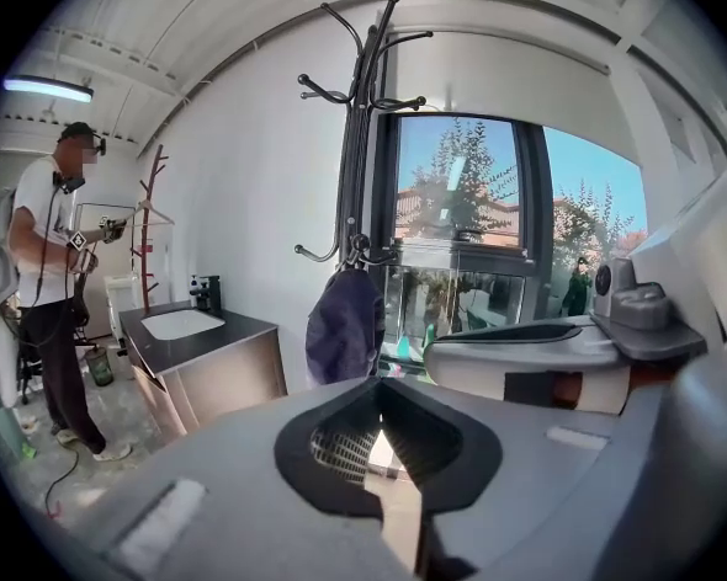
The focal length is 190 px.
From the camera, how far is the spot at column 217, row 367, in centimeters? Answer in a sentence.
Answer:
The distance between the lens and the spot at column 217, row 367 is 46.3 cm.
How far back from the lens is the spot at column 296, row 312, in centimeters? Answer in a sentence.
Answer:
The camera is separated from the spot at column 296, row 312 by 67.5 cm.
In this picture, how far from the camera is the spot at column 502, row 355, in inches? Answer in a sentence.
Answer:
The camera is separated from the spot at column 502, row 355 by 2.7 in.
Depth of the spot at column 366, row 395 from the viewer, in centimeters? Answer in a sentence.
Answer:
The spot at column 366, row 395 lies at roughly 8.7 cm from the camera.
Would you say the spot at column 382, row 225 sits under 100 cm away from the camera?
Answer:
Yes
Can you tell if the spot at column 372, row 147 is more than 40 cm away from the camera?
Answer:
Yes
